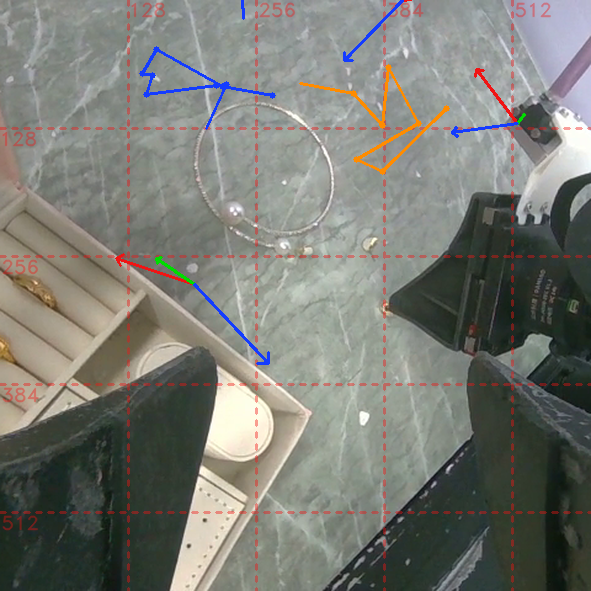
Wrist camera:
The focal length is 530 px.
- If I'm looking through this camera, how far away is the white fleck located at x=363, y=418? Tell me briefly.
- Looks like 387 mm.
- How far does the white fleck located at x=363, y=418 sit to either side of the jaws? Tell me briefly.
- Estimate: 6 mm right.
